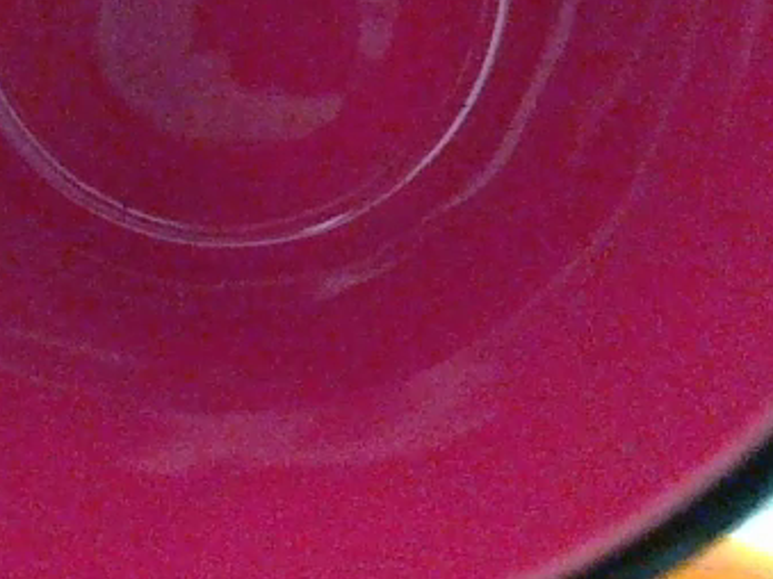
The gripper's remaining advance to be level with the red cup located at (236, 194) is 4.5 cm.
